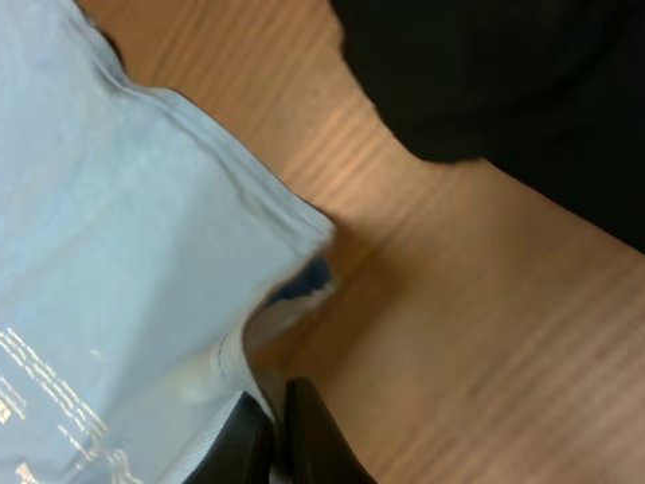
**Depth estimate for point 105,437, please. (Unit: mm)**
roughly 323 millimeters

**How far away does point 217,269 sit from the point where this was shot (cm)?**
roughly 28.6 centimeters

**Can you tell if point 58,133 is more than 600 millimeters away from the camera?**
no

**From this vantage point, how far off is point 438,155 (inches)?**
roughly 8.9 inches

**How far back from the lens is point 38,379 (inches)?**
roughly 13.1 inches

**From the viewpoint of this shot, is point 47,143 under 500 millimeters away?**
yes

